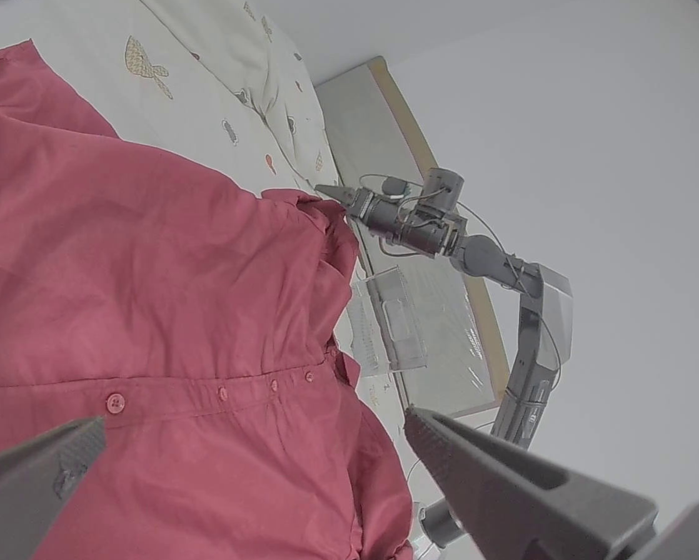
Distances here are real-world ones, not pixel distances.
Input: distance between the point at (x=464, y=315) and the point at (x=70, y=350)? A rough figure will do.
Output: 123 centimetres
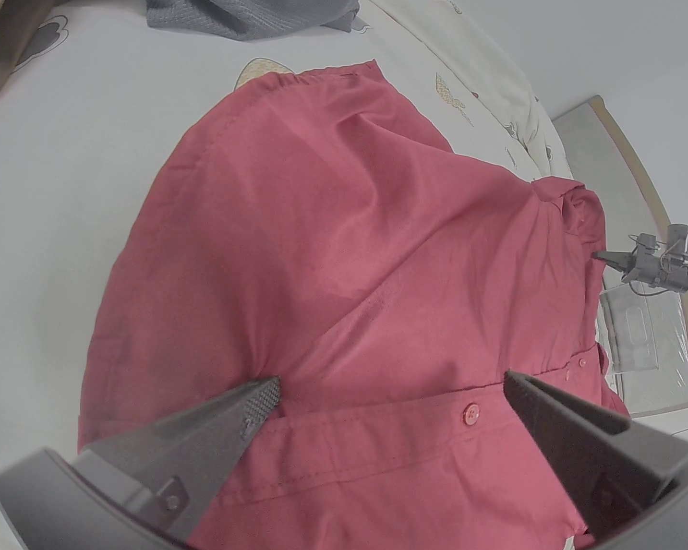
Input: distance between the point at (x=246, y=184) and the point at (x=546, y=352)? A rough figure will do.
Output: 25 centimetres
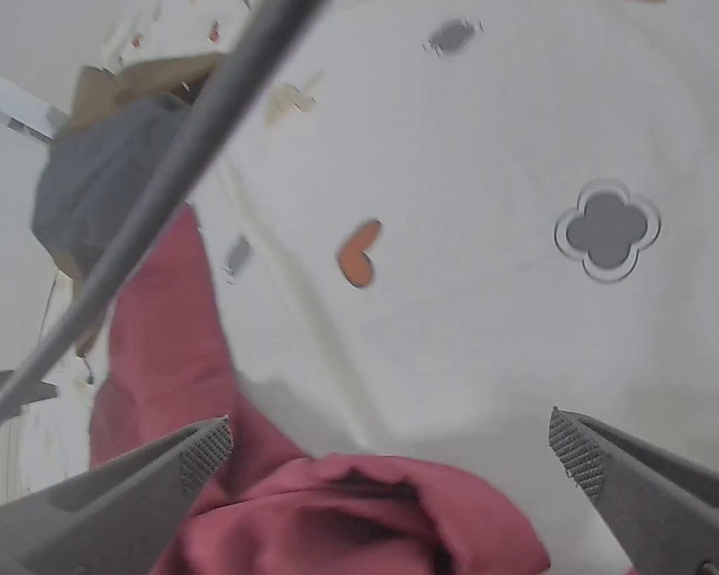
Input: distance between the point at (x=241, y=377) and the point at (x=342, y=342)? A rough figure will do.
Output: 10 centimetres
